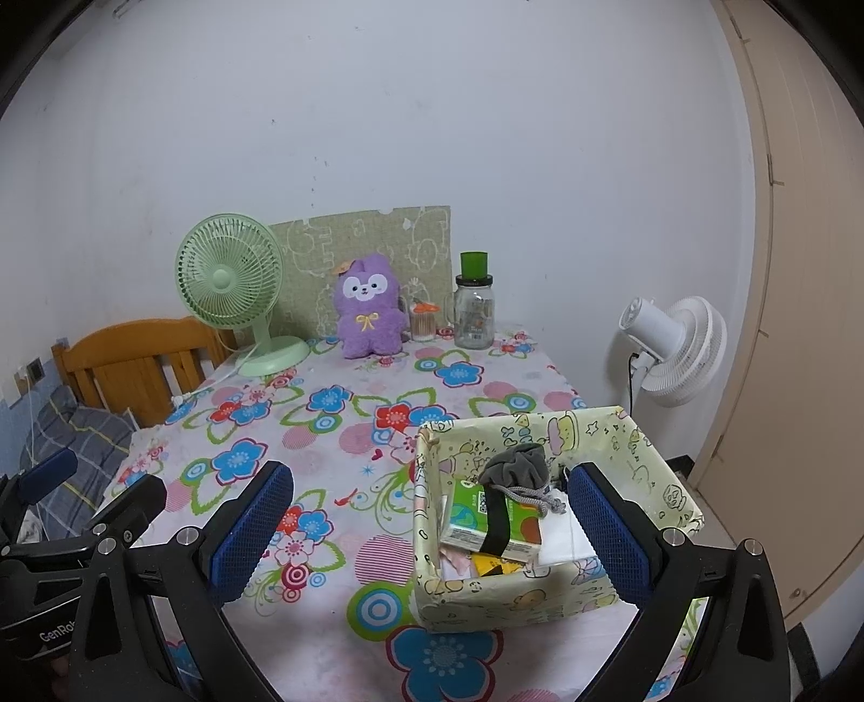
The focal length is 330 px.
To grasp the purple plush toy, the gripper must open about 0.120 m.
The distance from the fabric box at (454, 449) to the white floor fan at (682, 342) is 0.669 m.
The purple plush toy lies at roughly 0.636 m from the camera.
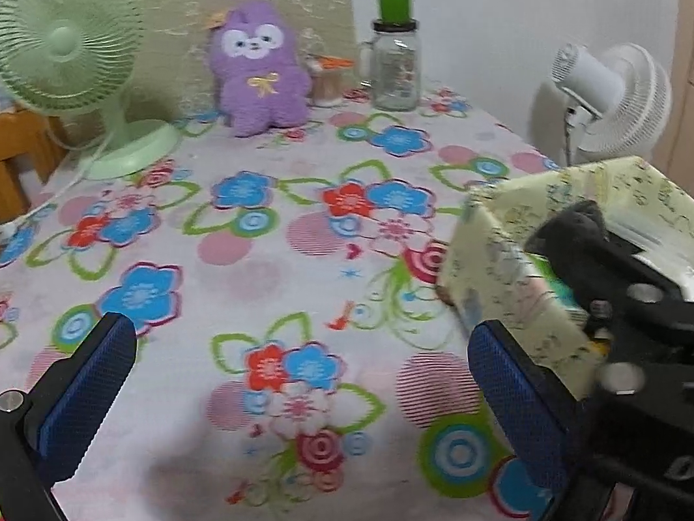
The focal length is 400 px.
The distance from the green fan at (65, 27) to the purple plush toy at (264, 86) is 0.293 m.
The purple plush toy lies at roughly 0.567 m from the camera.
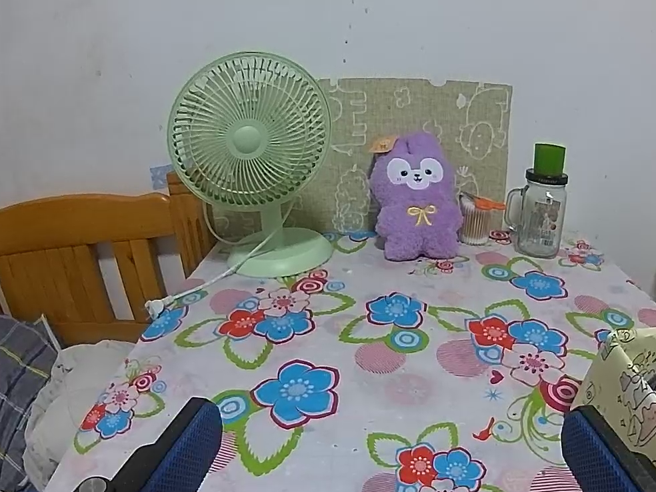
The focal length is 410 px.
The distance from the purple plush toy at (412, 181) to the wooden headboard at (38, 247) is 0.847 m.
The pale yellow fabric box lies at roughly 0.259 m from the camera.
